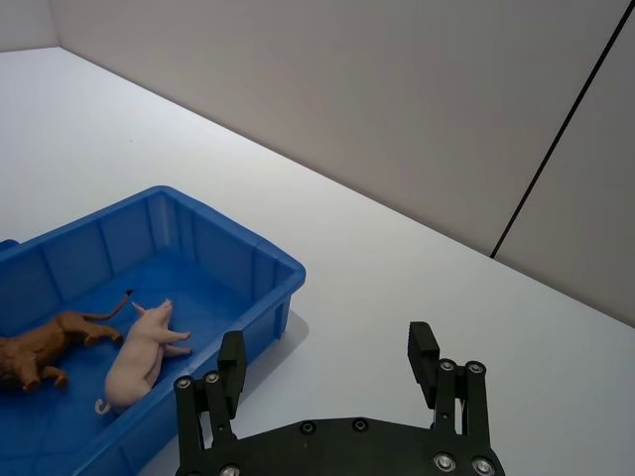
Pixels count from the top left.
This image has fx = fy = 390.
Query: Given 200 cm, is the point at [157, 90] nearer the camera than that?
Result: yes
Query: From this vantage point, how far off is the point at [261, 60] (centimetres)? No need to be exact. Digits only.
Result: 55
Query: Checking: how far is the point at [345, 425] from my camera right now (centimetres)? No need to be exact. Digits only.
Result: 11
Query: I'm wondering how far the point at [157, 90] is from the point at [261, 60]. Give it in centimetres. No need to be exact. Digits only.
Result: 27
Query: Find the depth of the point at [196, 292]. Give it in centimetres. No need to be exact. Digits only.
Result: 36
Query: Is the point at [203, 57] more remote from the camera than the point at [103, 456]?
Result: yes
